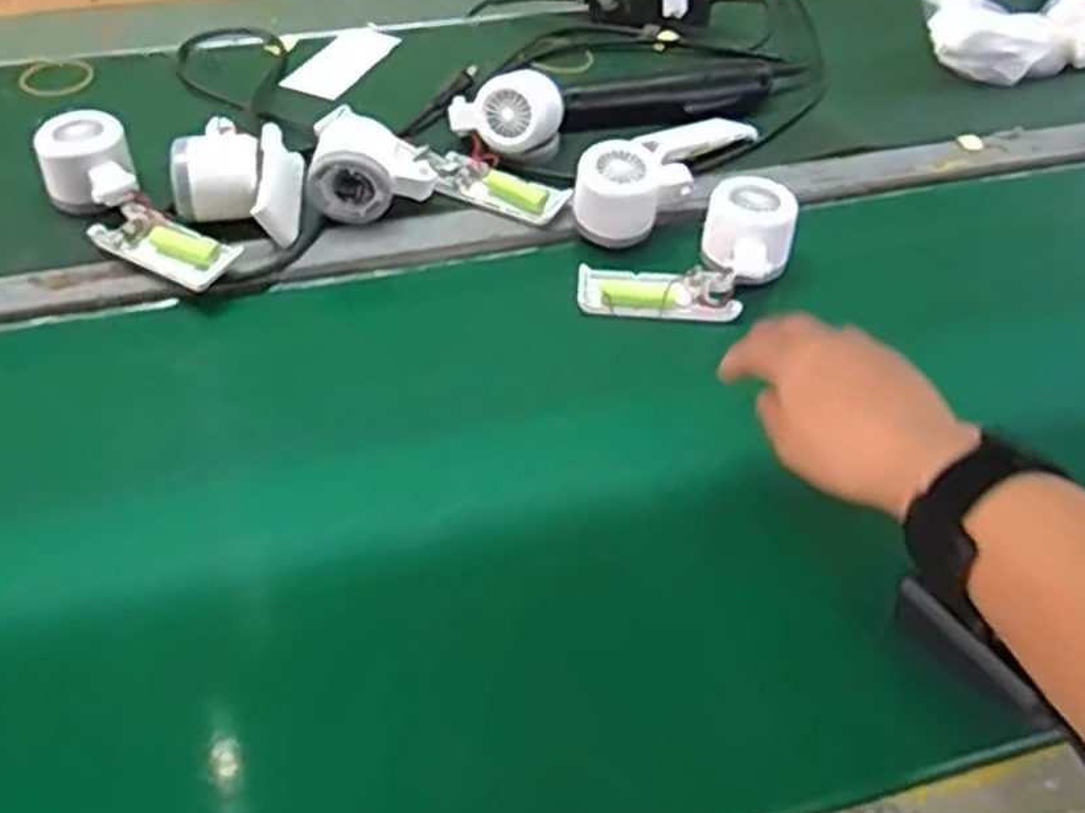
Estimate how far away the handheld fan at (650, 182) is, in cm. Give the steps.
Endpoints: (591, 243), (728, 119)
Physical span ≈ 13.7 cm
Apparent span = √((728 − 591)² + (243 − 119)²) = 185 px
Focal length ≈ 990 px
Distance from the camera = focal length × physical span / apparent span = 990 × 13.7 / 185 = 73.3 cm
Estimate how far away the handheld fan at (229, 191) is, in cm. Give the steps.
Endpoints: (170, 183), (304, 183)
Physical span ≈ 9.4 cm
Apparent span = 304 − 170 = 134 px
Distance from the camera = focal length × physical span / apparent span = 990 × 9.4 / 134 = 69.4 cm
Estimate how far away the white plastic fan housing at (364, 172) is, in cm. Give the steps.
Endpoints: (306, 177), (436, 177)
Physical span ≈ 9.4 cm
Apparent span = 436 − 306 = 130 px
Distance from the camera = focal length × physical span / apparent span = 990 × 9.4 / 130 = 71.6 cm
